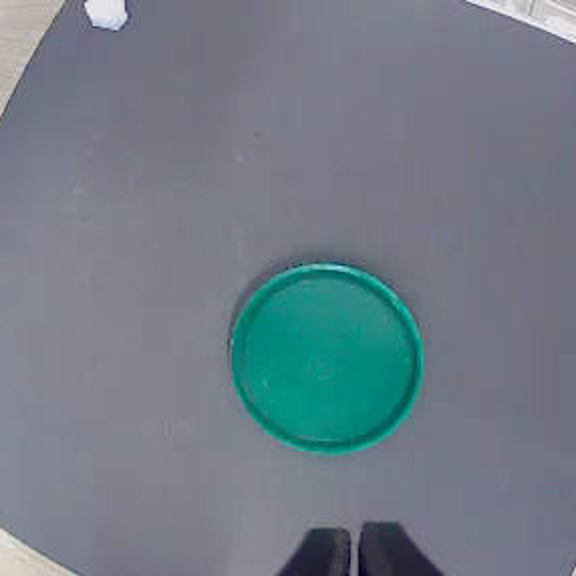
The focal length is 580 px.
**Question:** Tell me how wide the green lid is.
**Answer:** ~8.6 centimeters.

**Question:** What's the depth of the green lid in this frame?
**Answer:** ~25.5 centimeters.

